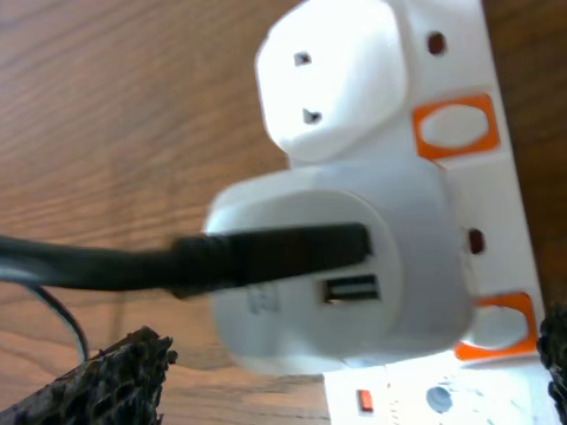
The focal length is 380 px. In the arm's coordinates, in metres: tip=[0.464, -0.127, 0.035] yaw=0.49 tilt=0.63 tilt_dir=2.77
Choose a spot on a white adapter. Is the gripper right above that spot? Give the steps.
White adapter: at (372, 313)
Going straight down, the gripper lands at: (335, 351)
Gap right in the image: about 0.014 m
Gap up in the image: about 0.013 m
Image right, in the arm's axes = (cos(yaw), sin(yaw)) = (cos(0.49), sin(0.49)) = (0.882, 0.471)
Image up, in the arm's axes = (-sin(yaw), cos(yaw)) = (-0.471, 0.882)
Move = gap right * image right + gap up * image up = 0.014 * (0.882, 0.471) + 0.013 * (-0.471, 0.882) = (0.006, 0.018) m
Goal = tip + move = (0.464, -0.127) + (0.006, 0.018) = (0.470, -0.109) m
Distance to move = sqrt(0.006^2 + 0.018^2) = 0.019 m
Lined up (within 0.02 m)? 0.019 < 0.02, so yes
